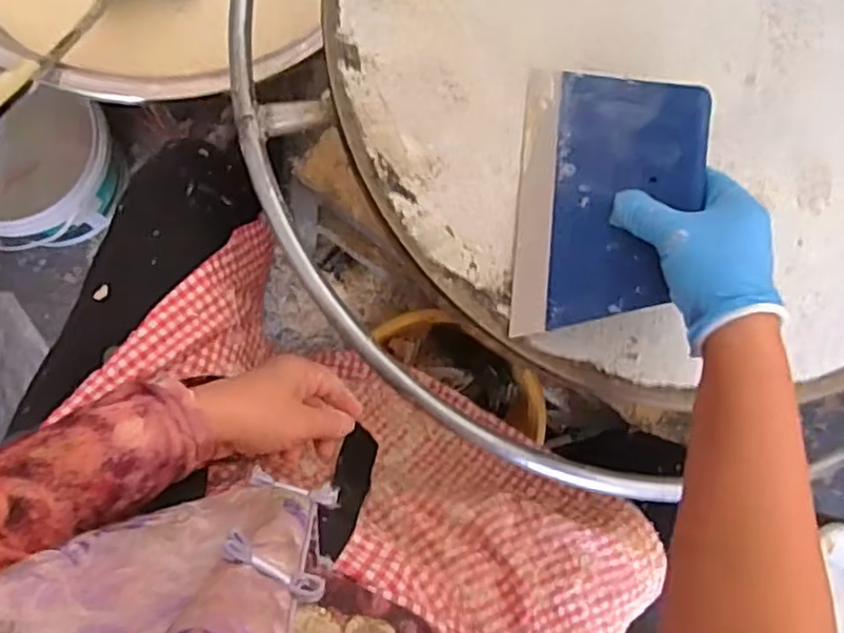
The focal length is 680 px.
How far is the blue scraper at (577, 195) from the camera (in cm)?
47.0
